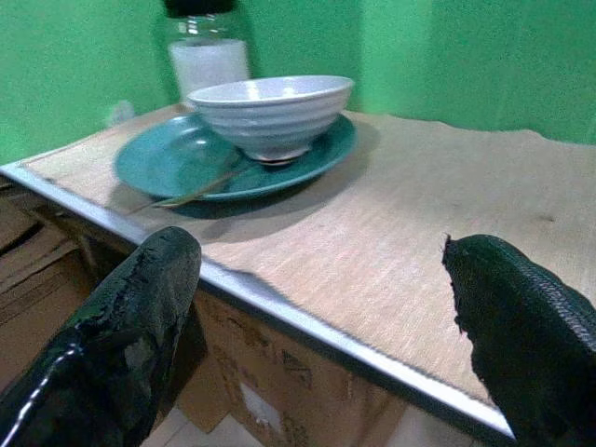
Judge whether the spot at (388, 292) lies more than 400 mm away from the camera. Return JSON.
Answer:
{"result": false}
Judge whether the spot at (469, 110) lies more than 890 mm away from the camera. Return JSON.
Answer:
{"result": false}
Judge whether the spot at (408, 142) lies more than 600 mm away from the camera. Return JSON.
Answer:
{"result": false}
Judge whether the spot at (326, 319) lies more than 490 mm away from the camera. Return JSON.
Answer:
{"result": false}
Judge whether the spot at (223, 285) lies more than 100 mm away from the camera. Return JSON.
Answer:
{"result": true}
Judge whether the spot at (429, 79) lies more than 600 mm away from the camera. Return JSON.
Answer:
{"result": false}
